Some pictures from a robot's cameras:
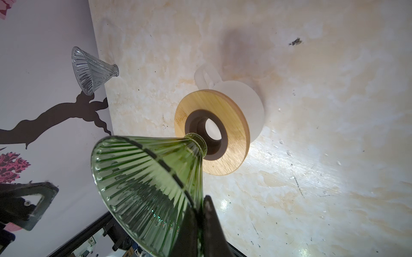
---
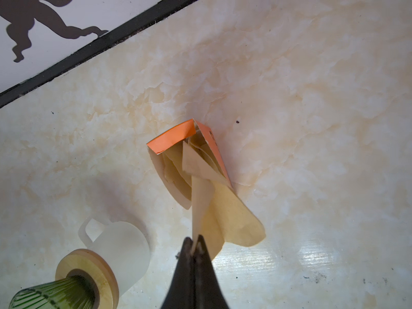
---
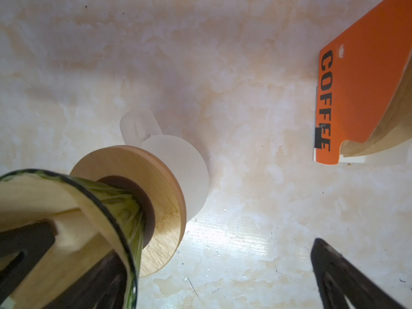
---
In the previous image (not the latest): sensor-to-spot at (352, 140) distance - 0.234 meters
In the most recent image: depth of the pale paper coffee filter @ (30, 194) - 0.101 meters
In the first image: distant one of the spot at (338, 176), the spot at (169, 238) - The spot at (338, 176)
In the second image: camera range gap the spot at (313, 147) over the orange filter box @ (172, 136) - 0.081 meters
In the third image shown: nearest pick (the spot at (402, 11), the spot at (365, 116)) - The spot at (402, 11)
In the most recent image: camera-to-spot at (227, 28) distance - 0.197 meters
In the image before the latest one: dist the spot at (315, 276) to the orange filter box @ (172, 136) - 0.273 meters
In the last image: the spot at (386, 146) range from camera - 0.148 meters
